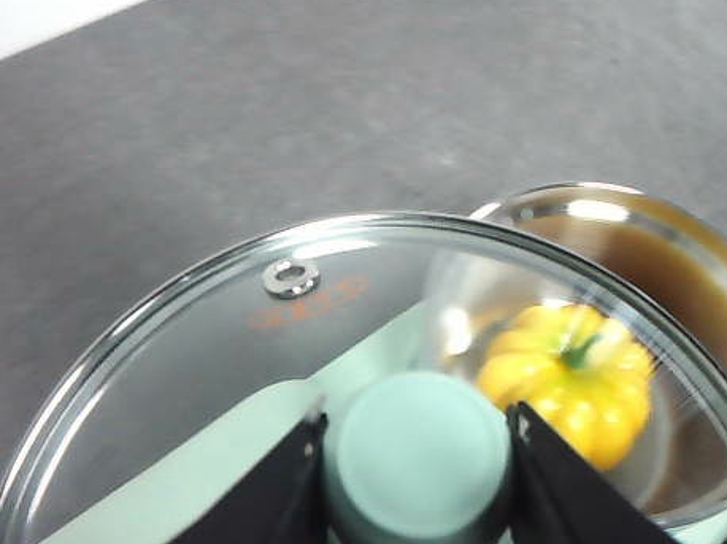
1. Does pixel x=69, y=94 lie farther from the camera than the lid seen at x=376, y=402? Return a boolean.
True
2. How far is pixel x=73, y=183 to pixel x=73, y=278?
Approximately 77 millimetres
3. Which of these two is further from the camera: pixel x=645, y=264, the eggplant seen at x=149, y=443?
Not in frame
